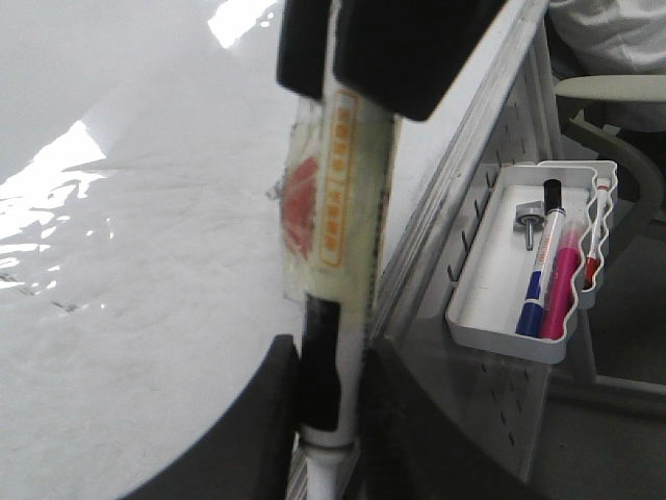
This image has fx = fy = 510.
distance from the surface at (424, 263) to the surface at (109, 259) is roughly 13.4 centimeters
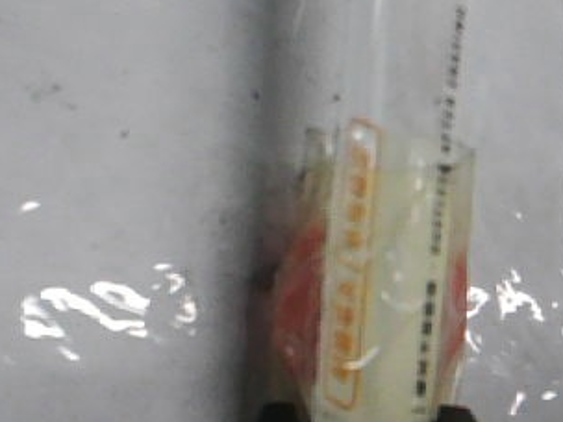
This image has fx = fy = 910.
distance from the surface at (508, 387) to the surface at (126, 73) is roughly 7.6 centimeters
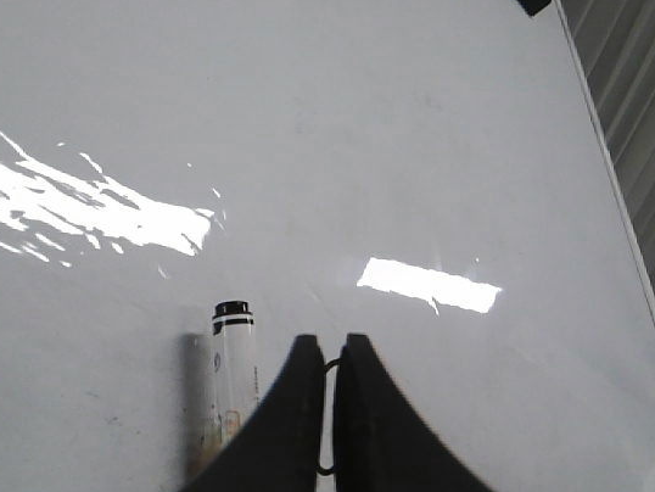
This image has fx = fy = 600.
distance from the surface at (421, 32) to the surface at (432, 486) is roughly 45.4 centimeters
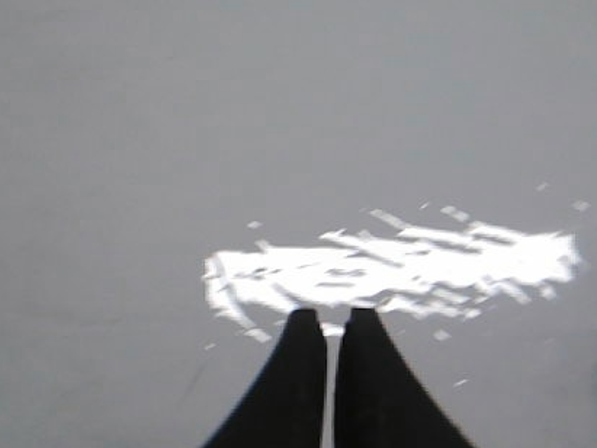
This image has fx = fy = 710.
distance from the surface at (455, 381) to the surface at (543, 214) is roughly 8.3 centimeters
